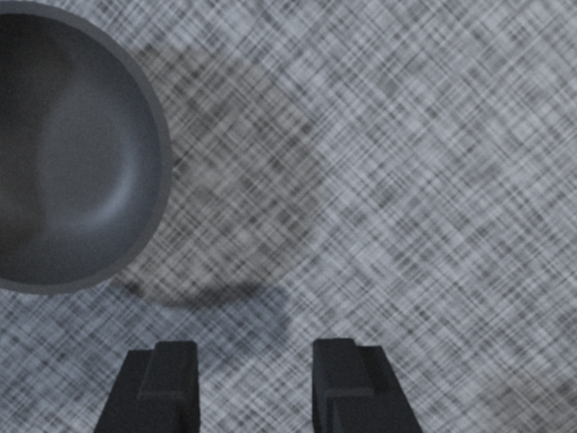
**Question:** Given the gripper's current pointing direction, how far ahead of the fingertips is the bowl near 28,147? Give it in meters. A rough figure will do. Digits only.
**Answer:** 0.05

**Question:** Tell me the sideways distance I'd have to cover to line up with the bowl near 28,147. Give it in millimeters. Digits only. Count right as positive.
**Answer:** -66

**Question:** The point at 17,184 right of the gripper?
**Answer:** nope

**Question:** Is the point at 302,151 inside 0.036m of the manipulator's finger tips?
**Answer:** nope

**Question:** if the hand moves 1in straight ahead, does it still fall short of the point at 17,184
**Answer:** yep

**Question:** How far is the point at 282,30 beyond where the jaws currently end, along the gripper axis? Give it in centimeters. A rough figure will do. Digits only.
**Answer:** 5

